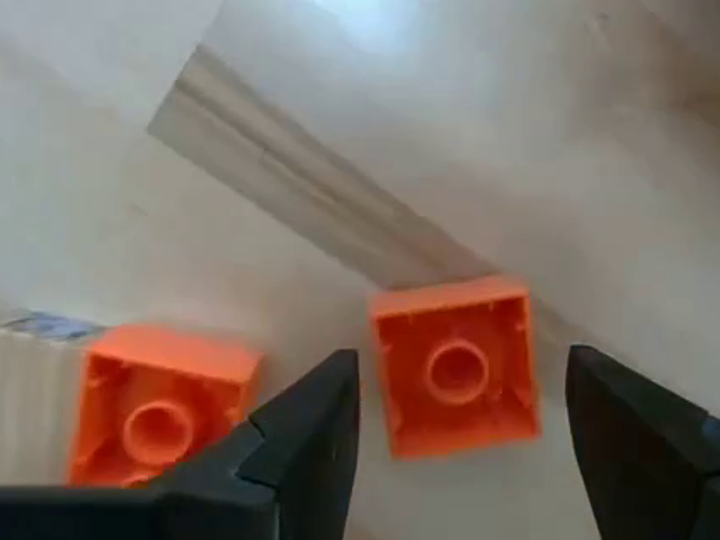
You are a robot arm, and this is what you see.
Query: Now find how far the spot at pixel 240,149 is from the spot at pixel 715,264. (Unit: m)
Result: 0.123
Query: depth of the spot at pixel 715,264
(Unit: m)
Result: 0.137
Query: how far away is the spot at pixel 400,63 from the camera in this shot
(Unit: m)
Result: 0.128
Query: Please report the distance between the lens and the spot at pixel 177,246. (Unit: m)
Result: 0.136
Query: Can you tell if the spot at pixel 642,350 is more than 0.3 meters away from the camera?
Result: no
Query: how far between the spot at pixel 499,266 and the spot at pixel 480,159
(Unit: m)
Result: 0.027
